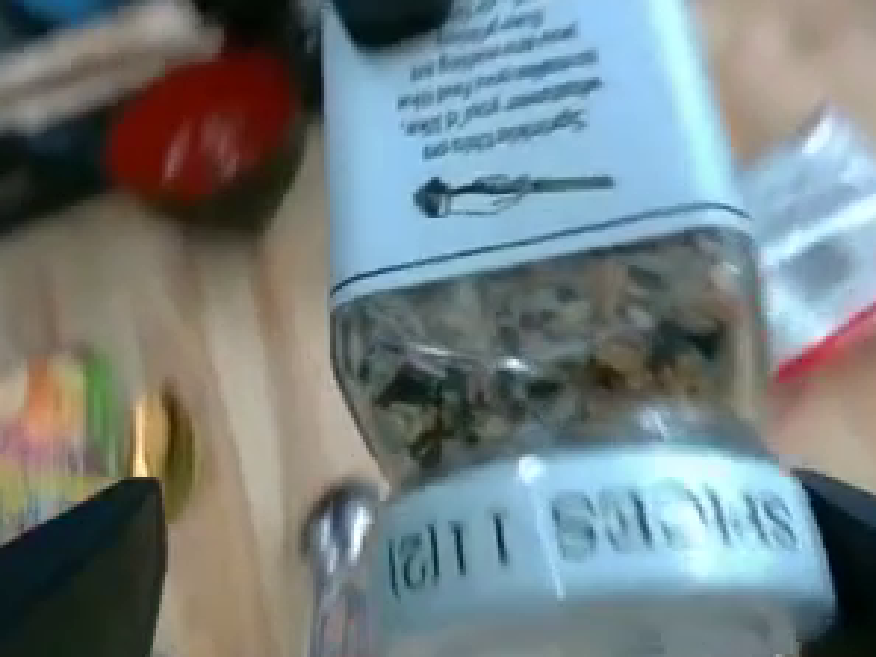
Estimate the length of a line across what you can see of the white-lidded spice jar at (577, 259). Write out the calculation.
Real size ≈ 4.1 cm
Opposite edges: (330, 306), (748, 227)
Size in the image = √((748 − 330)² + (306 − 227)²) = 425 px
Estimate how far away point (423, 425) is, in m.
0.093
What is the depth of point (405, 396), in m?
0.094
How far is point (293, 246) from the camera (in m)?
0.551
